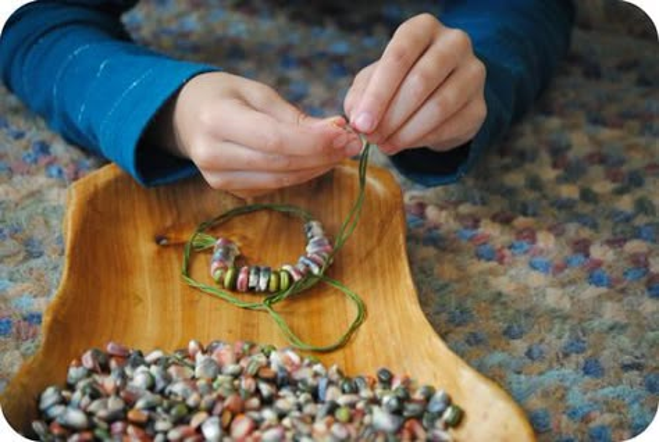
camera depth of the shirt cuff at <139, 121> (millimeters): 825
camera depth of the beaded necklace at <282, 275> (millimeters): 789
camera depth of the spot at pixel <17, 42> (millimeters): 952
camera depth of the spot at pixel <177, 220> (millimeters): 833
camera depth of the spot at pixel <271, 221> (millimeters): 838
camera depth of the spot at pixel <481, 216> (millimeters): 887
